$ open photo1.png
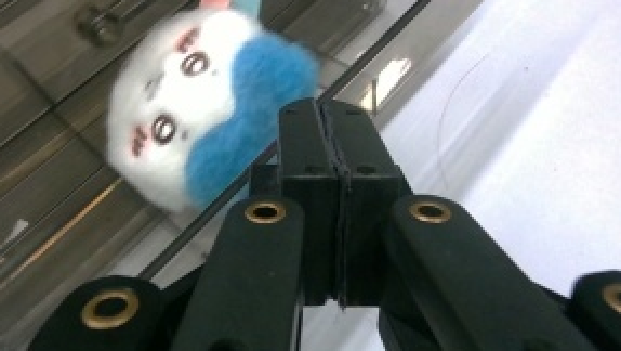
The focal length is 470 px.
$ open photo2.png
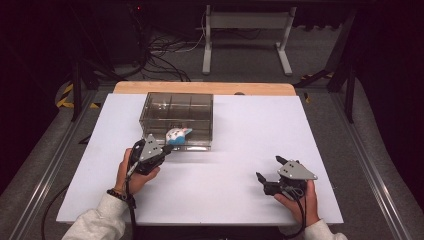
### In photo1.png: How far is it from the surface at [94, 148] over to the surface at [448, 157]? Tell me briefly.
Around 0.13 m.

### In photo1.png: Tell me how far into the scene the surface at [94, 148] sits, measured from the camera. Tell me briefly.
Maybe 0.15 m.

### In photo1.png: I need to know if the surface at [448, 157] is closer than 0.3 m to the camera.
Yes

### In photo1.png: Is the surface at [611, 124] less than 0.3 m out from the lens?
Yes

